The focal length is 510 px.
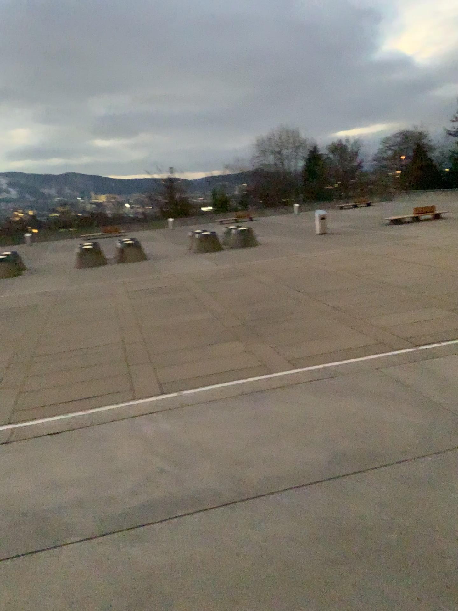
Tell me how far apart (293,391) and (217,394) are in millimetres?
638

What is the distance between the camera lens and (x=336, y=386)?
4129 millimetres

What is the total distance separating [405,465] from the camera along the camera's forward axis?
9.39 ft

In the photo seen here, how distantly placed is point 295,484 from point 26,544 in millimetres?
1418

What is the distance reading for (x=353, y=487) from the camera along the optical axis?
2715mm

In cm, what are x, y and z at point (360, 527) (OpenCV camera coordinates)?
(62, 108, 239)

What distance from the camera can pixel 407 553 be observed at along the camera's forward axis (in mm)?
2203

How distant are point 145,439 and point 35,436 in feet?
2.85

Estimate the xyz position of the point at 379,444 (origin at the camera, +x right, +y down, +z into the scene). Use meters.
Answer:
(0.93, 0.89, 3.13)

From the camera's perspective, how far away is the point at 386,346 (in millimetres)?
4902

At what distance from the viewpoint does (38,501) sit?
2.89m

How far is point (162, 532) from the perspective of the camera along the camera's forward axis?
8.23 feet

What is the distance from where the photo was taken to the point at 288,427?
350 centimetres

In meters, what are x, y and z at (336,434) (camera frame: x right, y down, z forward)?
(0.71, 0.89, 3.32)

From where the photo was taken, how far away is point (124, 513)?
106 inches

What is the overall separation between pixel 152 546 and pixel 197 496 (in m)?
0.42

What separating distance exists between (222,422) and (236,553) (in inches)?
55.2
